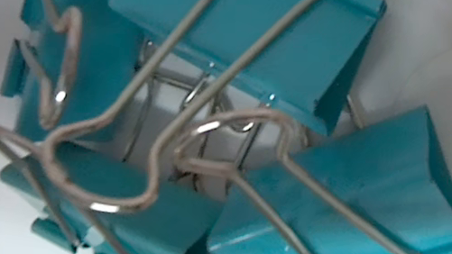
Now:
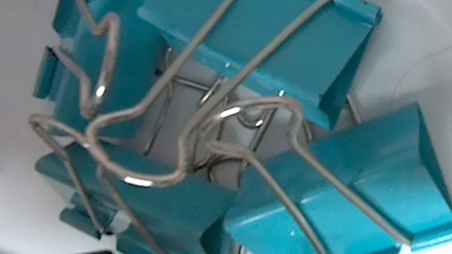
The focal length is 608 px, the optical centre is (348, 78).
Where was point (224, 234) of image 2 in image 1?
[208, 253]
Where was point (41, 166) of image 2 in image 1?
[4, 176]
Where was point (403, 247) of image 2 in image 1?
out of view
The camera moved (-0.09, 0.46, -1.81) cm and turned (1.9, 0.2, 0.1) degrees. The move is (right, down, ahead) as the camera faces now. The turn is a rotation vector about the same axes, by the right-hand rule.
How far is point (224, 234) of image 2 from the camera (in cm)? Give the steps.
Match in image 1: (208, 253)
Lens distortion: small, but non-square pixels can throw off triangulation
Depth ≈ 17.2 cm
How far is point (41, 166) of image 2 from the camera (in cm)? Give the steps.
Match in image 1: (4, 176)
Lens distortion: small, but non-square pixels can throw off triangulation
Depth ≈ 18.8 cm
